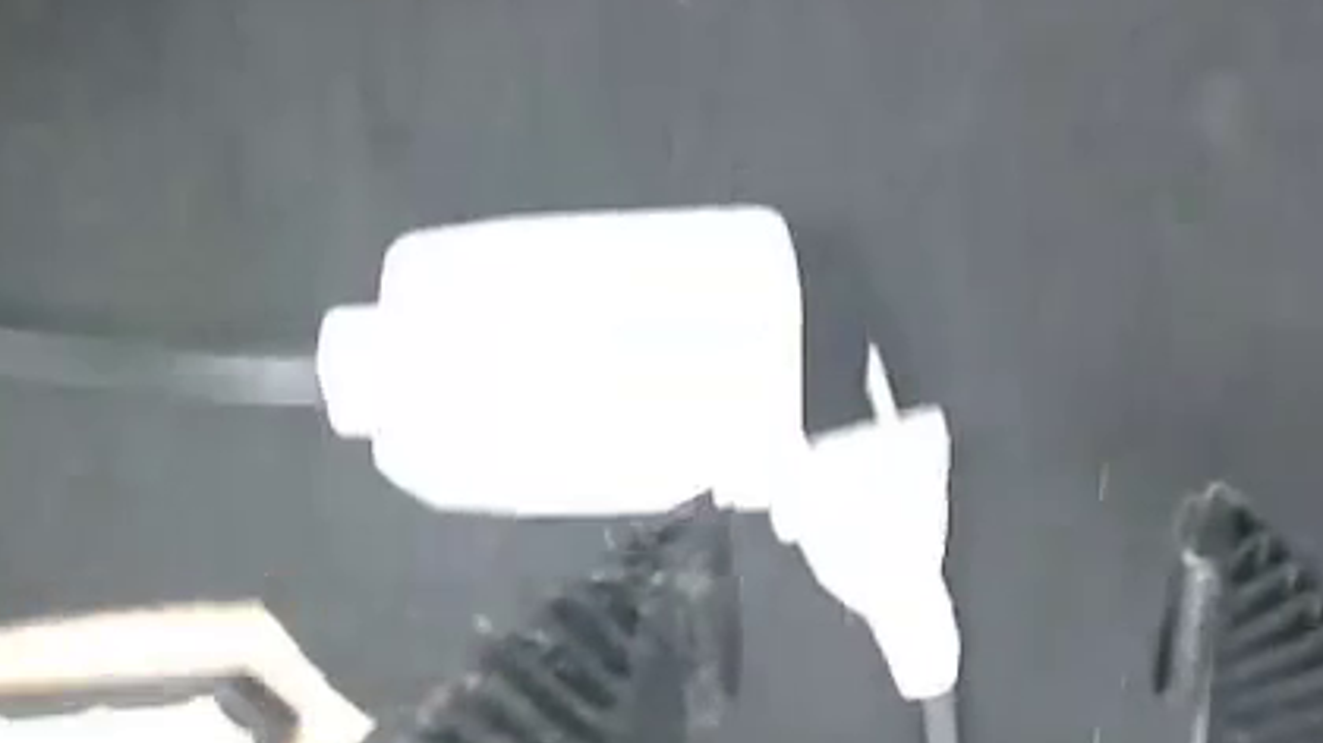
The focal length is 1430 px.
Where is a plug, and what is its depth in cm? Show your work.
Pixel: (874, 514)
Edges: (773, 530), (949, 521)
Apparent size = sqrt((949 - 773)**2 + (530 - 521)**2) = 176 px
Real size ~ 2.5 cm
Distance = focal length * real size / apparent size = 1430 * 2.5 / 176 = 20.3 cm
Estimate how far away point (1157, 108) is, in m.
0.180
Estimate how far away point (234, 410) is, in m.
0.193
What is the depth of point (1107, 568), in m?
0.205
